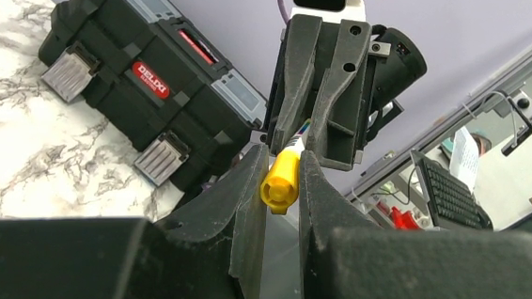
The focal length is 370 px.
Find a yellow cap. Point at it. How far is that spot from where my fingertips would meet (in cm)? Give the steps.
Where the fingertips would meet: at (279, 159), depth ≈ 14.9 cm
Yellow cap: at (280, 183), depth ≈ 10.5 cm
Forward = object depth - fingertip depth = 10.5 - 14.9 = -4.4 cm
Right of the fingertips ≈ 0.2 cm
Down from the fingertips ≈ 0.2 cm
Total distance = sqrt(forward^2 + right^2 + down^2) = sqrt((-4.4)^2 + 0.2^2 + 0.2^2) = 4.4 cm
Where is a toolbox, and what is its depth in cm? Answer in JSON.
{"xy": [119, 47], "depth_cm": 63.9}
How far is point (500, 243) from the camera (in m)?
0.04
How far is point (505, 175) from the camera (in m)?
2.77
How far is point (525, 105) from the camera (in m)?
0.74
